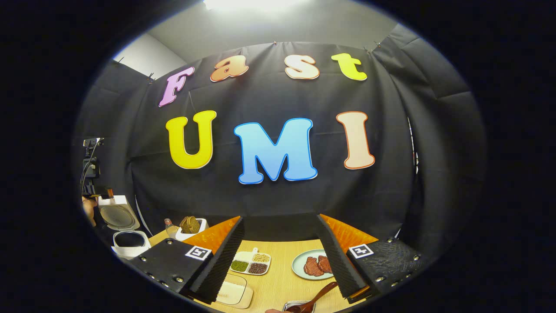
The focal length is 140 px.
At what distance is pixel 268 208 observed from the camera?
22.97 inches

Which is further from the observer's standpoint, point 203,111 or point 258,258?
point 203,111

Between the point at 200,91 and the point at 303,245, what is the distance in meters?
1.05

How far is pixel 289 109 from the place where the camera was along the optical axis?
23.10 inches

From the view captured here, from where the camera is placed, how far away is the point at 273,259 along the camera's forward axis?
1.436ft

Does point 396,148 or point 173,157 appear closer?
point 396,148

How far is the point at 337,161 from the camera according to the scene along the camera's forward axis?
57.2 cm

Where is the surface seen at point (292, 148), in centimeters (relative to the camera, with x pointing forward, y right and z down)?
(58.3, 5.6, -5.0)

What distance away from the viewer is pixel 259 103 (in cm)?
59.1

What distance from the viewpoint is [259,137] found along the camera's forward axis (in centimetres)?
58.9

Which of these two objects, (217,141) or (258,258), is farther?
(217,141)

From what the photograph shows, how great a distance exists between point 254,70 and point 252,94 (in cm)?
18.7

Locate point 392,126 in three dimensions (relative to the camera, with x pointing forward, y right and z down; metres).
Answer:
(0.533, 0.594, -0.198)

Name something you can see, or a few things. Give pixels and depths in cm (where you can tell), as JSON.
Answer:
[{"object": "rice cooker", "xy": [126, 241]}, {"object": "pale board", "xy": [232, 291]}, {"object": "small bottle", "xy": [171, 226], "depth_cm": 38.6}, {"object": "wooden spoon", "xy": [316, 298]}, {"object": "wooden table", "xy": [282, 278]}, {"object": "metal container", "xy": [292, 307]}]

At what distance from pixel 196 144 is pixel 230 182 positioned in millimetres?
277

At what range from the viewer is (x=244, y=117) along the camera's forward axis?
0.59 metres

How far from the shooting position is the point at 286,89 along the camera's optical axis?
1.938 feet

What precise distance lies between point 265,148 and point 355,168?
1.378 feet
